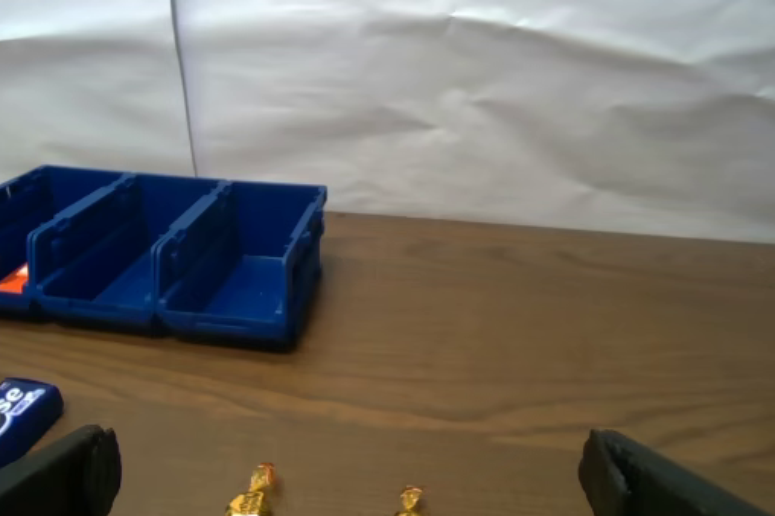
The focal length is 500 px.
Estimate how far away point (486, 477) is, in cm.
29.3
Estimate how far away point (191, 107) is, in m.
0.574
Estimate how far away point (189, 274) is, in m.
0.399
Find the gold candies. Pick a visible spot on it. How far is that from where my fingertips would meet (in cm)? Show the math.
Where the fingertips would meet: at (356, 432), depth ~ 9.9 cm
Gold candies: at (251, 507), depth ~ 26.0 cm
Ahead = object depth - fingertip depth = 26.0 - 9.9 = 16.1 cm
Right of the fingertips ~ -5.4 cm
Down from the fingertips ~ 8.9 cm
Total distance = sqrt(ahead**2 + right**2 + down**2) = sqrt(16.1**2 + (-5.4)**2 + 8.9**2) = 19.2 cm
